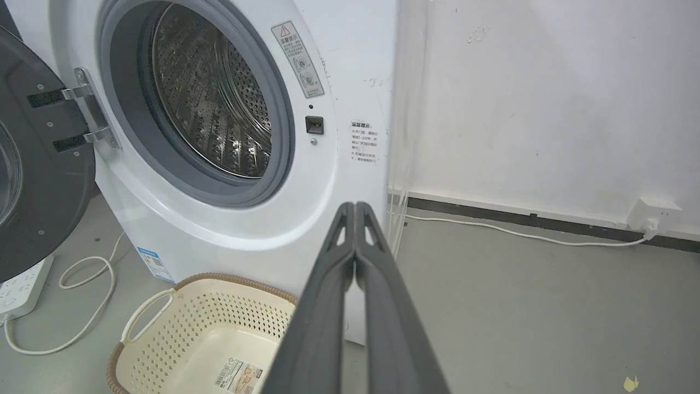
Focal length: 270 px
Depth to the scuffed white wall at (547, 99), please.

26.3 inches

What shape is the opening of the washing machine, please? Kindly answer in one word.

Round

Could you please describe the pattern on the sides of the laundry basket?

The sides of the basket are covered in rows of small holes.

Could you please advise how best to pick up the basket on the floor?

Lift it by its handles.

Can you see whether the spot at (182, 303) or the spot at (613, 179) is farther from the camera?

the spot at (613, 179)

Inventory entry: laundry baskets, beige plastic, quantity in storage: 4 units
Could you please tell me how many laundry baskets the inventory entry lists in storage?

The entry lists 4 units in storage.

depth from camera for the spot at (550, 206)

31.6 inches

